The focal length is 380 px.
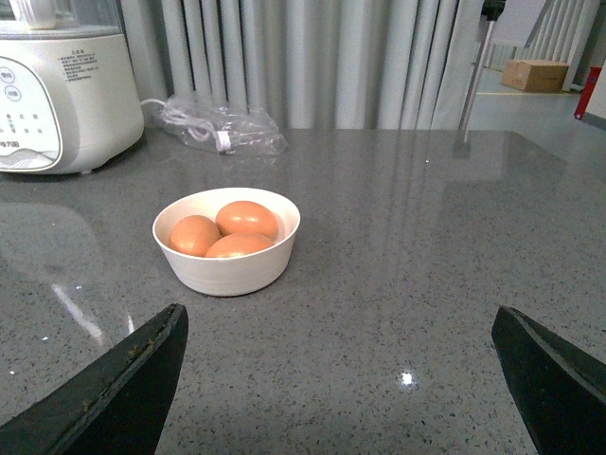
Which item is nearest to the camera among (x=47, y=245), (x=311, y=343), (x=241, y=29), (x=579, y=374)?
(x=579, y=374)

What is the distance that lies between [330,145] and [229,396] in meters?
0.483

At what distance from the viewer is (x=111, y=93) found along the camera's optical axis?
19.21 inches

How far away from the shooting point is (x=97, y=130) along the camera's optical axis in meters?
0.476

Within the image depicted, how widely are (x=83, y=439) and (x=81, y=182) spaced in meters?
0.500

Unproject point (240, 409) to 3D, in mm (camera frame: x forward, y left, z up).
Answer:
(212, 36, -100)

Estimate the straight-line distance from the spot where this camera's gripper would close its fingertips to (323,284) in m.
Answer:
0.209

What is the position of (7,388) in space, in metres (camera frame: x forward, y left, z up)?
(0.222, 0.177, -0.093)

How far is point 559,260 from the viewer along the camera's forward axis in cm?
34.4

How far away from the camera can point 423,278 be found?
0.317m

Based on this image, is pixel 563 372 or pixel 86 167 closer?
pixel 563 372

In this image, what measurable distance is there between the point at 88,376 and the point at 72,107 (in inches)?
18.61

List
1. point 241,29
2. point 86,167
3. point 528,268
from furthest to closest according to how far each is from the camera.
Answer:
point 241,29 > point 86,167 > point 528,268

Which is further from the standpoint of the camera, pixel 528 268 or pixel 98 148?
pixel 98 148

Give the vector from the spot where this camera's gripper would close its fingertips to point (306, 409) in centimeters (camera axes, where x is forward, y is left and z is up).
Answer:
(11.2, 0.6, -7.8)

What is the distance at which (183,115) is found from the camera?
0.646 metres

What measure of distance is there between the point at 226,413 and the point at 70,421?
0.543 ft

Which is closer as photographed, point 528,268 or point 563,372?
point 563,372

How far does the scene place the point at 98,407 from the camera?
6.4 centimetres

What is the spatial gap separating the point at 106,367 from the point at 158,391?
1.6 centimetres

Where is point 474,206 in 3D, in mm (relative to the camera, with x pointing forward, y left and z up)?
(437, -199, 30)

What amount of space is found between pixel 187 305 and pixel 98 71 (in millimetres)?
350

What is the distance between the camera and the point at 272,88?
69.3 cm

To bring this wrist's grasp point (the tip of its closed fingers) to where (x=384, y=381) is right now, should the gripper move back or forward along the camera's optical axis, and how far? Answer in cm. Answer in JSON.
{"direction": "forward", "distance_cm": 12.8}

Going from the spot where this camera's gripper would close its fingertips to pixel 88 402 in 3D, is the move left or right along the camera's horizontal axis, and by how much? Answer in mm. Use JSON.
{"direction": "left", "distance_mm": 45}

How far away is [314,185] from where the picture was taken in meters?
0.485

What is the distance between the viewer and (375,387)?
0.739 ft
